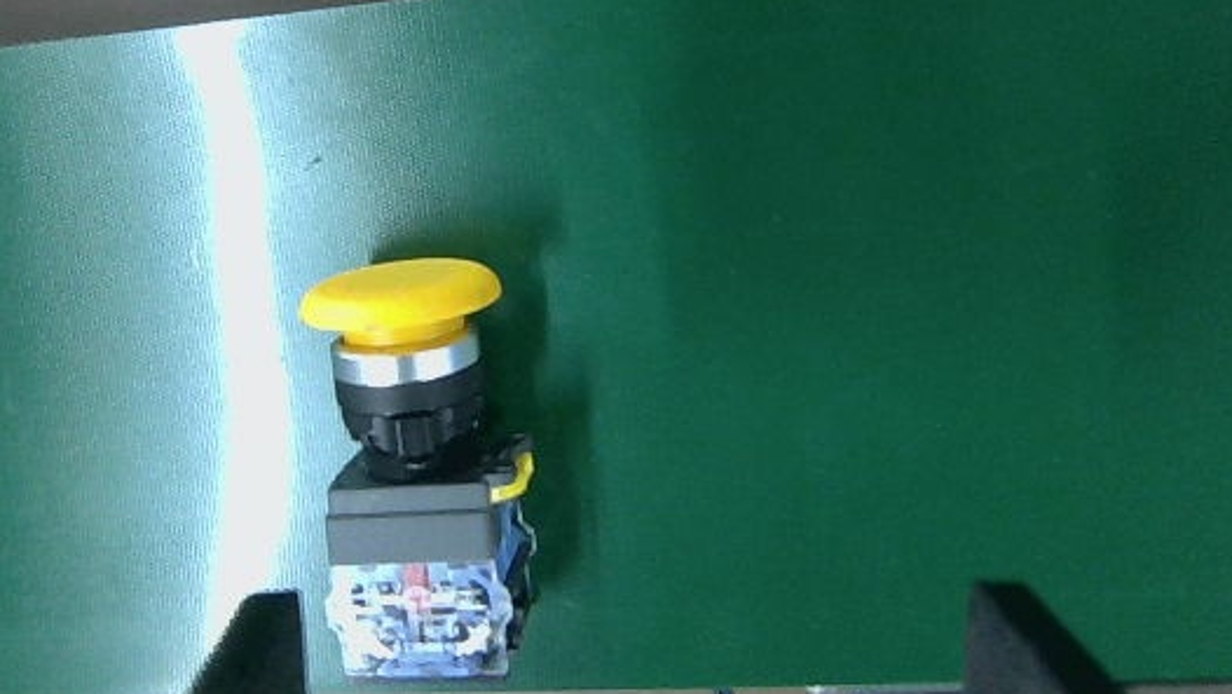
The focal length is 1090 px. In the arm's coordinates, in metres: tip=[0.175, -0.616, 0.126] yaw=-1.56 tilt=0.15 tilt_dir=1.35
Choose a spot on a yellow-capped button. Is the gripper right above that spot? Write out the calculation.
Yellow-capped button: pixel (394, 305)
Spot straight below the gripper: (652, 467)
Offset right in the picture ~ -0.047 m
Offset up in the picture ~ 0.039 m
Picture right, in the arm's axes = (cos(yaw), sin(yaw)) = (cos(-1.56), sin(-1.56)) = (0.011, -1.000)
Picture up, in the arm's axes = (-sin(yaw), cos(yaw)) = (1.000, 0.011)
Move = offset right * picture right + offset up * picture up = -0.047 * (0.011, -1.000) + 0.039 * (1.000, 0.011) = (0.038, 0.047) m
Goal = tip + move = (0.175, -0.616) + (0.038, 0.047) = (0.213, -0.569) m
Length of the move = sqrt(0.038**2 + 0.047**2) = 0.060 m
Lined up (within 0.02 m)? 0.060 >= 0.02, so no
